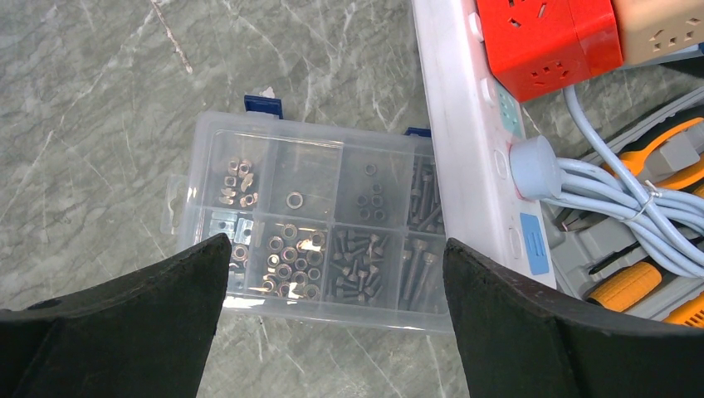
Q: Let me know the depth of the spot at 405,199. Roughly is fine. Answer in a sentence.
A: Along the camera's viewing axis, the spot at 405,199 is 29 centimeters out.
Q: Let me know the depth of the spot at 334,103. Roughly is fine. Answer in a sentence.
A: Along the camera's viewing axis, the spot at 334,103 is 30 centimeters out.
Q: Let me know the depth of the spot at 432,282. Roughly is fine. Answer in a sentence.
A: Along the camera's viewing axis, the spot at 432,282 is 29 centimeters out.
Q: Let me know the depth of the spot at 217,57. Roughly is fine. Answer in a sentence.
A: Along the camera's viewing axis, the spot at 217,57 is 30 centimeters out.
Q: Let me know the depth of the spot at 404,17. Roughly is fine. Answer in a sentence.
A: Along the camera's viewing axis, the spot at 404,17 is 31 centimeters out.
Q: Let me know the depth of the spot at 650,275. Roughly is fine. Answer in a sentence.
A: Along the camera's viewing axis, the spot at 650,275 is 27 centimeters out.
